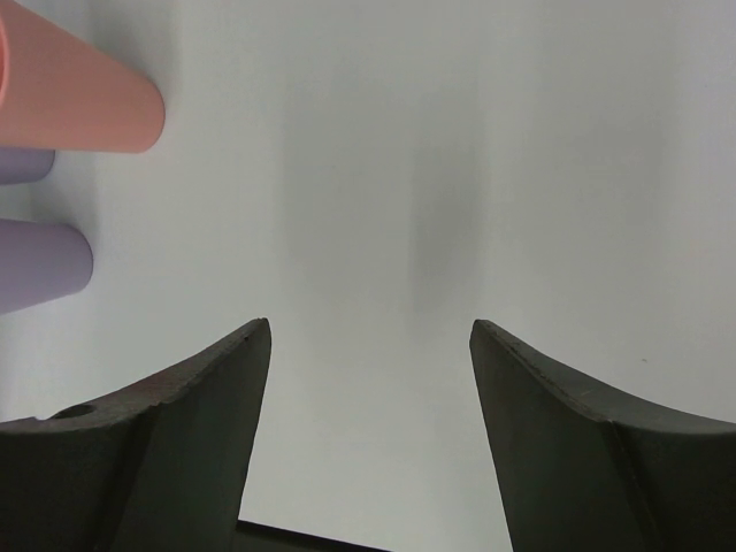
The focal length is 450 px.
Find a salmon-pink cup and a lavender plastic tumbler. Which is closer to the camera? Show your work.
Salmon-pink cup: pixel (67, 97), depth ≈ 25.9 cm
Lavender plastic tumbler: pixel (44, 258), depth ≈ 33.3 cm
Comparison: 25.9 < 33.3
Closer to the camera: salmon-pink cup
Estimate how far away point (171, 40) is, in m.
0.336
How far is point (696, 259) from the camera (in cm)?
25.7
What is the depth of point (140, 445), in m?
0.068
